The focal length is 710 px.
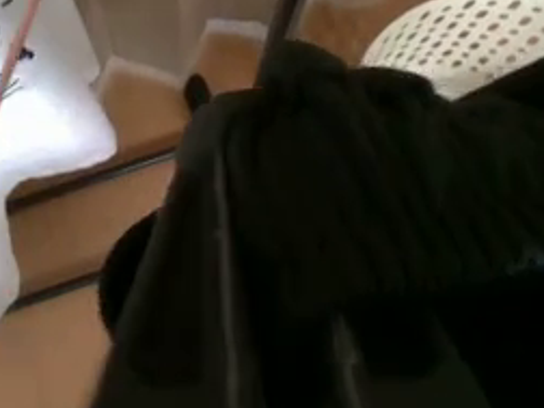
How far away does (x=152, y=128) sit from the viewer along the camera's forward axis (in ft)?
4.100

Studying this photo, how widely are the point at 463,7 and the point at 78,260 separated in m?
0.726

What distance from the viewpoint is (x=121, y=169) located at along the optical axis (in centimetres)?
121.6

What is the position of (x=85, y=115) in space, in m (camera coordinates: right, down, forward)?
(-0.212, -0.101, 0.785)

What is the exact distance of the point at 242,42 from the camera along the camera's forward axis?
130.3 centimetres

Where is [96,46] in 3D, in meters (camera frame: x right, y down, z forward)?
(-0.287, -0.258, 1.131)

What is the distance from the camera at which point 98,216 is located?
1204 millimetres

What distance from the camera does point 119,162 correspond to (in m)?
1.227

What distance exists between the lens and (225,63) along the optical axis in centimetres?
128.8

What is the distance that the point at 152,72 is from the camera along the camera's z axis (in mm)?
1271

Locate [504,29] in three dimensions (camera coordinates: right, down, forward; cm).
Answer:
(35.5, -27.0, 112.4)

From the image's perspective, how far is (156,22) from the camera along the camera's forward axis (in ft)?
3.555

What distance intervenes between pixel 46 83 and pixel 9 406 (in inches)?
26.93

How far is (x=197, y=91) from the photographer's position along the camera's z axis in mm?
1249
